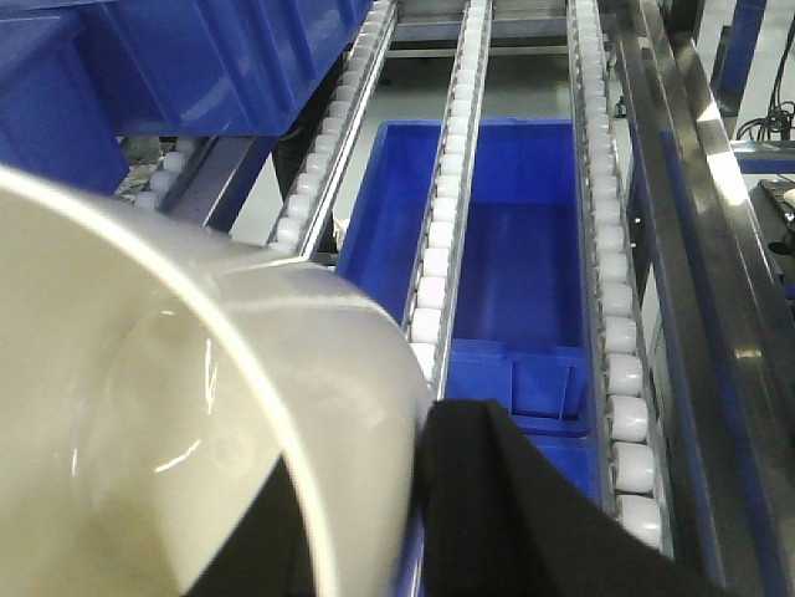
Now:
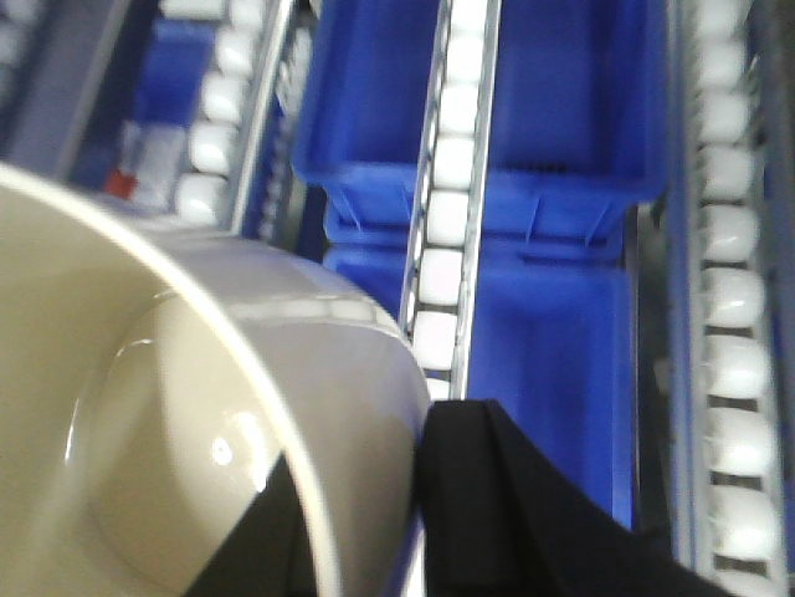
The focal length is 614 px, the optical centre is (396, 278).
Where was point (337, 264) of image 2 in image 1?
hidden
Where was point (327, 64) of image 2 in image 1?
[347, 271]
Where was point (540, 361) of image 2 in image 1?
hidden
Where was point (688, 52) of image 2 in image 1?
[586, 236]
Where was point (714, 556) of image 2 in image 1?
hidden
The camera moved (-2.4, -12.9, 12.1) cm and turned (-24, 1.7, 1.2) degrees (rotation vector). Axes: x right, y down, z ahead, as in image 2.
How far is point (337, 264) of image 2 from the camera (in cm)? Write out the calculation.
Same point in image 1: hidden, so can't triangulate
Depth by eye ≈ 73.5 cm
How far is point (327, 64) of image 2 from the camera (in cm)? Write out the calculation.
Same point in image 1: (347, 271)
Lens distortion: small
Without the rotation = (347, 271) rotated by (24, -1.7, -1.2) degrees = (319, -3)
Shift in y = -3 − 64 = -67 px
Pixels from centre = -3 − 278 = -281 px
Depth = (focal length × move down − pixels from centre × move ahead) / shift = (614 × (-12.9) − (-281) × 12.1) / (-67) = (-7920.6 − (-3400.1)) / (-67) = -4520.5 / (-67) = 67.5 cm
